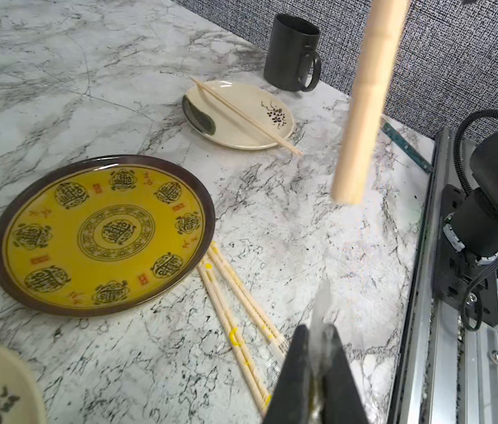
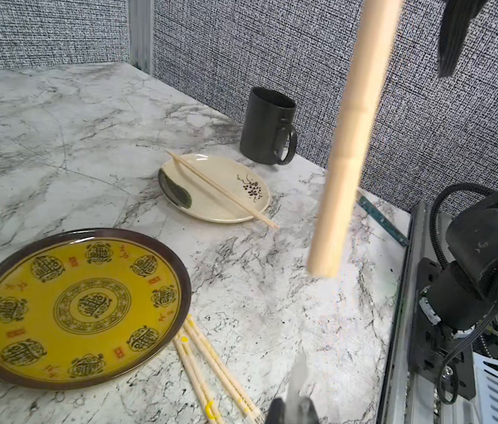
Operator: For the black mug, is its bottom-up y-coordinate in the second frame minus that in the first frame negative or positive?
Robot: negative
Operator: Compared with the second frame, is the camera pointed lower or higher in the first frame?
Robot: lower
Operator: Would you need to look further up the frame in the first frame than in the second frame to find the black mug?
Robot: yes
